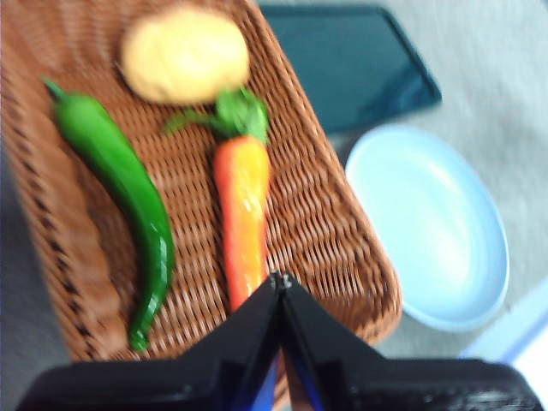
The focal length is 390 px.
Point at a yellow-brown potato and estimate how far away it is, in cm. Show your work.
Position in the image: (184, 56)
Edges: (126, 81), (240, 33)
Size in pixels = sqrt((240 - 126)**2 + (81 - 33)**2) = 124 px
Actual size ~ 8.9 cm
Distance = focal length * actual size / size in pixels = 390 * 8.9 / 124 = 28.0 cm
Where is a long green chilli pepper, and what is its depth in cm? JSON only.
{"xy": [121, 183], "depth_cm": 23.6}
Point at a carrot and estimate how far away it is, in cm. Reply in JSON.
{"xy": [241, 218], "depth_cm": 26.5}
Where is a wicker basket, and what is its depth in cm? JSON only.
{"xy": [342, 215], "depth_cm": 28.3}
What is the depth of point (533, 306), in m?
0.427
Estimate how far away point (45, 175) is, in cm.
19.7
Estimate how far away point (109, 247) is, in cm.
24.4
